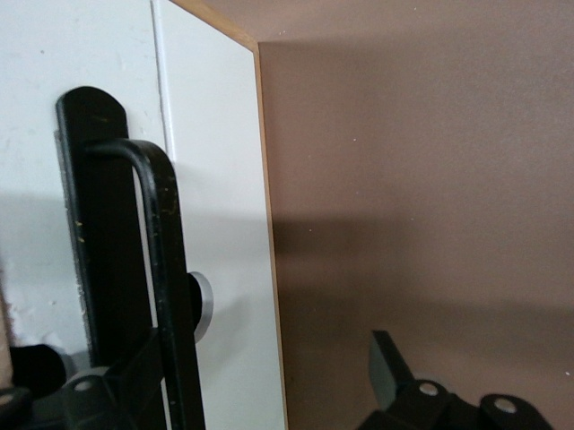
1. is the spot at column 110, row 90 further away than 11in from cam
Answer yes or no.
no
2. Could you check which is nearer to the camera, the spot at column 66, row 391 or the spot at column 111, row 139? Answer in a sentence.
Comparing the spot at column 66, row 391 with the spot at column 111, row 139, the nearer to the camera is the spot at column 66, row 391.
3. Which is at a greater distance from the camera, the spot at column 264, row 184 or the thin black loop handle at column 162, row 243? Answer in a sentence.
Given the spot at column 264, row 184 and the thin black loop handle at column 162, row 243, the farther one from the lens is the spot at column 264, row 184.
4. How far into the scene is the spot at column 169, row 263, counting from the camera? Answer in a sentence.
The camera depth at the spot at column 169, row 263 is 5.0in.
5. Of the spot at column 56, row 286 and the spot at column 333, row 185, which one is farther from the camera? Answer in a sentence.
Out of the spot at column 333, row 185 and the spot at column 56, row 286, the one further from the camera is the spot at column 333, row 185.
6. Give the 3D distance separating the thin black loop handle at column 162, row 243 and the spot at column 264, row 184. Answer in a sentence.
Measured in 3D, the distance from the thin black loop handle at column 162, row 243 to the spot at column 264, row 184 is 6.2in.
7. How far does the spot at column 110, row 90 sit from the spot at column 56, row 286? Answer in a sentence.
The straight-line distance between the spot at column 56, row 286 and the spot at column 110, row 90 is 3.2in.
